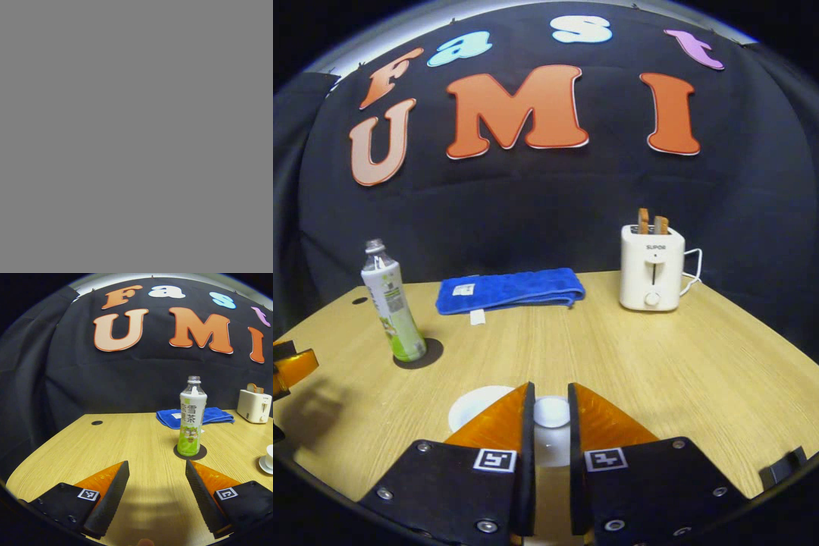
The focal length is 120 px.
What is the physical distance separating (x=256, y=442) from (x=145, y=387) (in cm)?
52.0

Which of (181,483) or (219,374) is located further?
(219,374)

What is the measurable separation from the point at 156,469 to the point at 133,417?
339mm

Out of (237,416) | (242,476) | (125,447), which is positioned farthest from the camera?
(237,416)

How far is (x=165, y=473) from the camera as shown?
0.220 meters

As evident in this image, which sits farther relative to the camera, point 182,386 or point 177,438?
point 182,386

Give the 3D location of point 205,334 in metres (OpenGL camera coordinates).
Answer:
(0.312, 0.424, -0.412)

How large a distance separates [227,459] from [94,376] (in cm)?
60.5

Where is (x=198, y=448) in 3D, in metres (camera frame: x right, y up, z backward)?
(0.152, -0.110, -0.258)

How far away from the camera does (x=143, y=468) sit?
0.789 feet

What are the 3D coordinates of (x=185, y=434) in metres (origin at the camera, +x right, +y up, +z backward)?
(0.111, -0.067, -0.255)

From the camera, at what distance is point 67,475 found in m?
0.206

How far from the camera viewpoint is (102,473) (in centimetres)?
11.1

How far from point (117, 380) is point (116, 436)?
28.7cm

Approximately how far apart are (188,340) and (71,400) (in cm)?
65.9

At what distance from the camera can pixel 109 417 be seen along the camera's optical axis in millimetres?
562

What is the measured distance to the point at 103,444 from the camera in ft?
1.131

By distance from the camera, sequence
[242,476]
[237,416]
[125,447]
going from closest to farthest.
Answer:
[242,476]
[125,447]
[237,416]

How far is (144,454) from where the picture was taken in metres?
0.294

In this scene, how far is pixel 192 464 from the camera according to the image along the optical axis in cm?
11.5

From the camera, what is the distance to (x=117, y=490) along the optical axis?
0.093 m

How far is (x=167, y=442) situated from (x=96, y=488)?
29.5 centimetres
